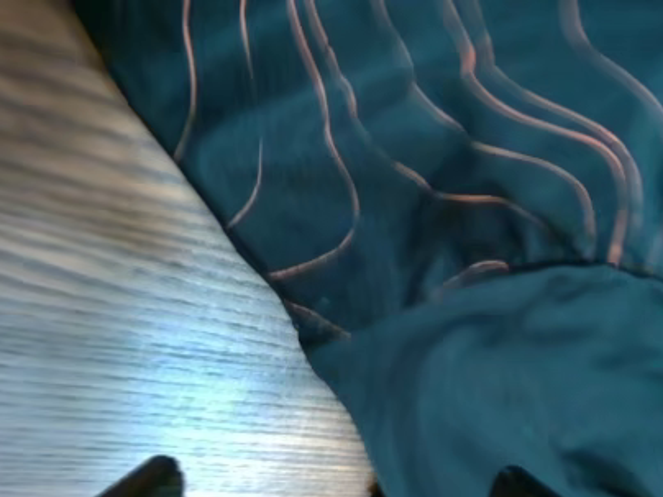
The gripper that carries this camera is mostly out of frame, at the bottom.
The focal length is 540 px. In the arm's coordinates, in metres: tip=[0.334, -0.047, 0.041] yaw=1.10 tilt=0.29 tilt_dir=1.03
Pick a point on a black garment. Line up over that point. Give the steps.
Black garment: pixel (529, 186)
Going straight down, the gripper lands at: (279, 336)
Gap right in the picture ≈ 0.067 m
Gap up in the picture ≈ 0.035 m
Picture right, in the arm's axes = (cos(yaw), sin(yaw)) = (cos(1.10), sin(1.10)) = (0.454, 0.891)
Picture up, in the arm's axes = (-sin(yaw), cos(yaw)) = (-0.891, 0.454)
Move = gap right × picture right + gap up × picture up = 0.067 × (0.454, 0.891) + 0.035 × (-0.891, 0.454) = (-0.001, 0.076) m
New position = tip + move = (0.334, -0.047) + (-0.001, 0.076) = (0.333, 0.029) m
Distance to move = √((-0.001)² + 0.076²) = 0.076 m
Lined up to begin with (within 0.02 m)? 0.076 ≥ 0.02, so no
